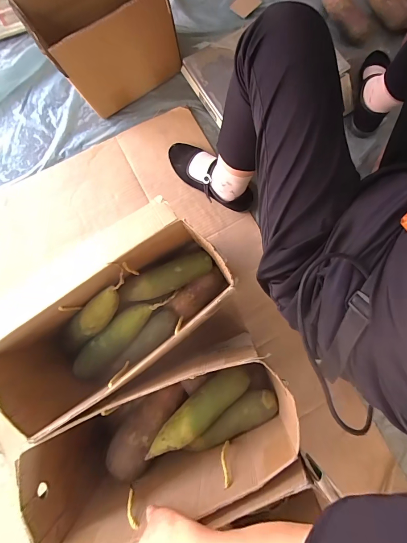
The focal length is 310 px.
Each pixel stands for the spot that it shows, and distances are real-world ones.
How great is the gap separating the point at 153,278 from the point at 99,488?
367mm

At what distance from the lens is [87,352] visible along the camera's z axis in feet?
2.19

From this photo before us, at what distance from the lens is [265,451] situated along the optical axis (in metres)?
0.53

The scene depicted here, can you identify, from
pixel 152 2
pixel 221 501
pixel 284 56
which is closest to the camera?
pixel 284 56

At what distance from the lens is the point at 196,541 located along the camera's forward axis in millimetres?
384

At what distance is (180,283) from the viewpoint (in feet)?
2.07

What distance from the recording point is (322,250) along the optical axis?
1.184 feet

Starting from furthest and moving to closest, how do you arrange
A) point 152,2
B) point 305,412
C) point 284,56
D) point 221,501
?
point 305,412
point 152,2
point 221,501
point 284,56

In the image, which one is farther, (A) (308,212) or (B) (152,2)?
(B) (152,2)

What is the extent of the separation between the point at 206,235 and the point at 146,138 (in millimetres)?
294

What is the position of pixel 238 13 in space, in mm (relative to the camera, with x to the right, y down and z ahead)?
(99, -731, 752)

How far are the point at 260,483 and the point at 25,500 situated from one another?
317 millimetres

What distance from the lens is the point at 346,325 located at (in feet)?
1.12

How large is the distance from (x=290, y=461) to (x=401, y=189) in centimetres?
39.0

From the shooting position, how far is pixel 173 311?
0.68m

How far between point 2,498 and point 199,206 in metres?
0.73

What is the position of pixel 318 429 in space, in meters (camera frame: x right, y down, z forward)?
(0.250, 0.319, 0.710)

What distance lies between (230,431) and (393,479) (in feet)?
1.26

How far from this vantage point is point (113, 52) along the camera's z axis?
59.7cm

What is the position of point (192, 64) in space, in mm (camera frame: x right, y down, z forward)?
(-24, -493, 659)

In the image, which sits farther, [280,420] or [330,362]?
[280,420]

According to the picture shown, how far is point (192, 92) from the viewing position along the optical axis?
2.435 feet

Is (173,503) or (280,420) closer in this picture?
(173,503)
